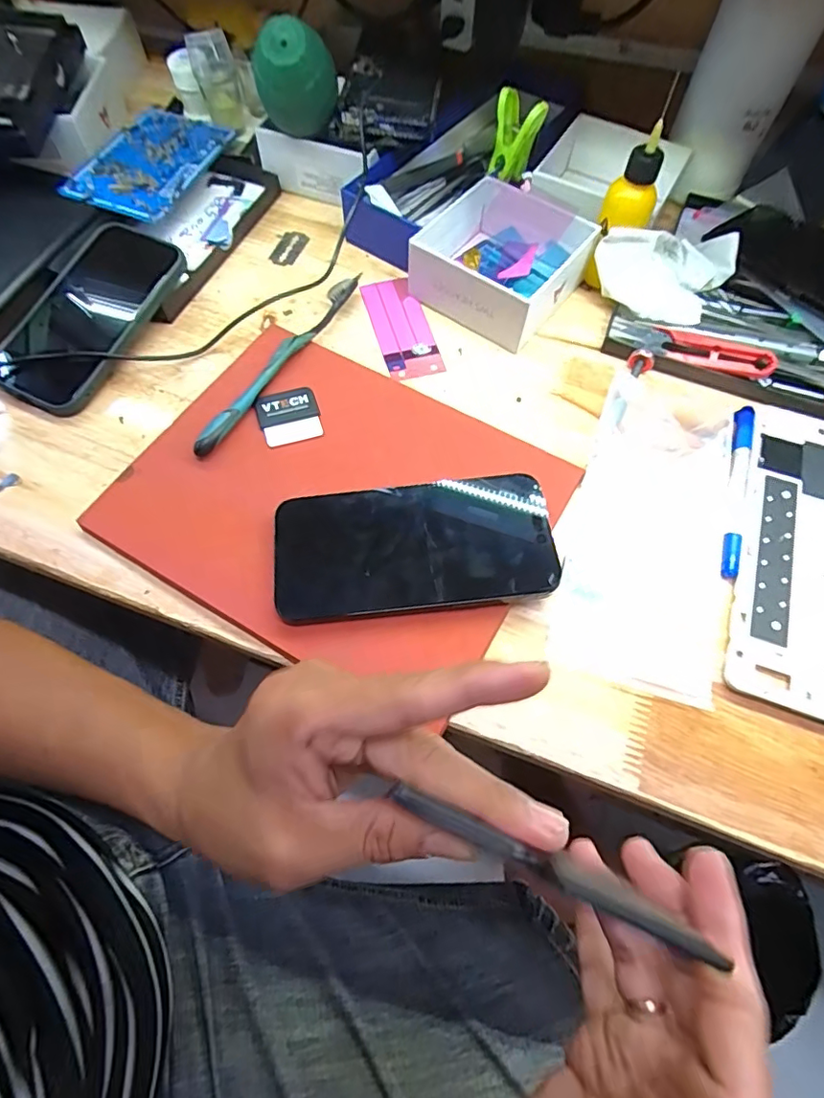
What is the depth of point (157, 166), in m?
0.457
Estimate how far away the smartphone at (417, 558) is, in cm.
31.2
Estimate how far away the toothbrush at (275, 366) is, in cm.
38.1
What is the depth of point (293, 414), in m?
0.355
